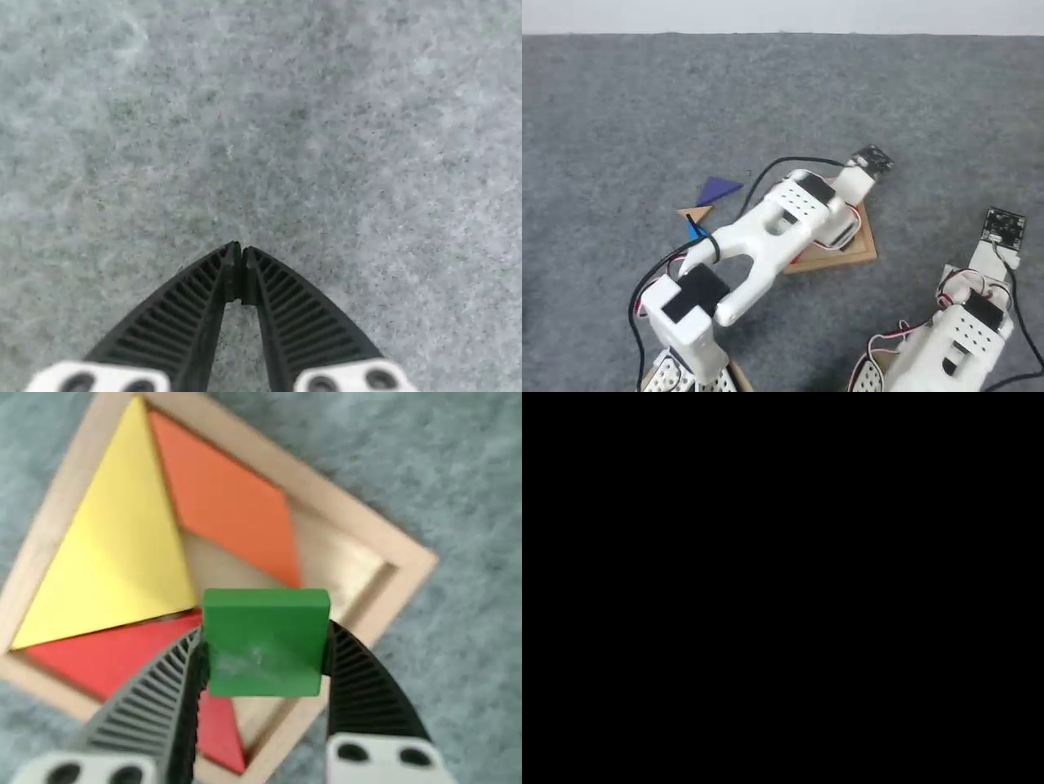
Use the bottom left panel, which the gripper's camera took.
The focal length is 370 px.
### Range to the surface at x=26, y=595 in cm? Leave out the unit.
13.1

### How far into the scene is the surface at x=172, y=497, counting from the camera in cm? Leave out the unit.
12.1

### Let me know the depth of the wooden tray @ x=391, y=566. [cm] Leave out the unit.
12.6

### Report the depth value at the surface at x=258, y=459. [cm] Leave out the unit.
11.6

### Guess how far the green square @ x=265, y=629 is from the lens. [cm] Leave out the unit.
11.1

